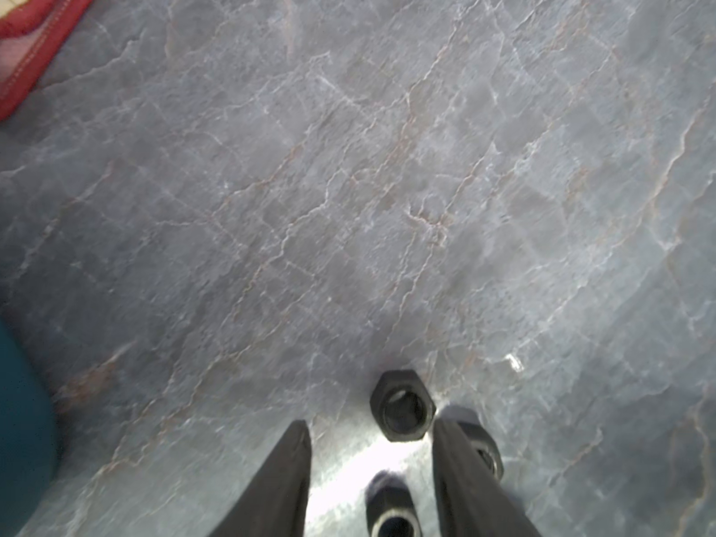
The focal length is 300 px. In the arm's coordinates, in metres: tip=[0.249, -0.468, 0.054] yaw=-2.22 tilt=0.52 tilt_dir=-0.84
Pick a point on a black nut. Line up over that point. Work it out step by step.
Black nut: at (401, 403)
Where the gripper would land: (358, 391)
Gap right in the picture: about 0.018 m
Gap up in the picture: about -0.004 m
Picture right, in the arm's axes = (cos(yaw), sin(yaw)) = (cos(-2.22), sin(-2.22)) = (-0.605, -0.797)
Picture up, in the arm's axes = (-sin(yaw), cos(yaw)) = (0.797, -0.605)
Move = gap right * picture right + gap up * picture up = 0.018 * (-0.605, -0.797) + (-0.004) * (0.797, -0.605) = (-0.014, -0.012) m
New position = tip + move = (0.249, -0.468) + (-0.014, -0.012) = (0.235, -0.480) m
Distance to move = sqrt((-0.014)^2 + (-0.012)^2) = 0.018 m
Lined up to begin with (within 0.02 m)? 0.018 < 0.02, so yes
